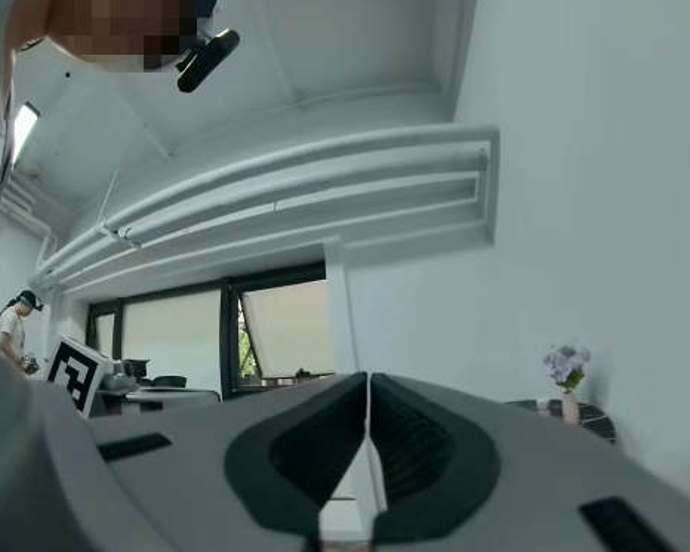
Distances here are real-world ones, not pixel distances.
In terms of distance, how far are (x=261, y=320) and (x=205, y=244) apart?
0.707 metres

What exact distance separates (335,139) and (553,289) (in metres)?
1.189

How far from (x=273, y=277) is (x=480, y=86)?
1.835 m

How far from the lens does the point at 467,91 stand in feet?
3.324

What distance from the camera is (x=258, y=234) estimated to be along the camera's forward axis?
1.489 metres

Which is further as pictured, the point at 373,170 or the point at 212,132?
the point at 212,132

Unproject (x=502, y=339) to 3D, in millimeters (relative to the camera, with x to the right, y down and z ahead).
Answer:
(872, 373, 1050)

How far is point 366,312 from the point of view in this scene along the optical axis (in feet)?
4.045

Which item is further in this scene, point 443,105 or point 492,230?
point 443,105

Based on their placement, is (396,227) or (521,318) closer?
(521,318)

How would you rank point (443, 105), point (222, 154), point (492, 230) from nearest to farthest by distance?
point (492, 230) → point (443, 105) → point (222, 154)

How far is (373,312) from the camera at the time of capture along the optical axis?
122.6 cm

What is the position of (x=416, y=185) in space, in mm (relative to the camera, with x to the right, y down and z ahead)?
(441, -563, 1269)

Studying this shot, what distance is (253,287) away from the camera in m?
1.668

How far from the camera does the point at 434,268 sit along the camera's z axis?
1234 millimetres

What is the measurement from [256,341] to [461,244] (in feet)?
5.256

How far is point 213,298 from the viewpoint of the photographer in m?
1.726

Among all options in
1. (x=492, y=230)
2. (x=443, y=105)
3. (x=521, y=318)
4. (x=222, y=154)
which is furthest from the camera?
(x=222, y=154)

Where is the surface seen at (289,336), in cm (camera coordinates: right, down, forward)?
(-40.9, 44.5, 161.0)

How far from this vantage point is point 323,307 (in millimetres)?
1609

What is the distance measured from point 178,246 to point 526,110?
232.1cm

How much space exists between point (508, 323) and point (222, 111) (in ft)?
9.545

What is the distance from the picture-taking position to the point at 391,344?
1.163m
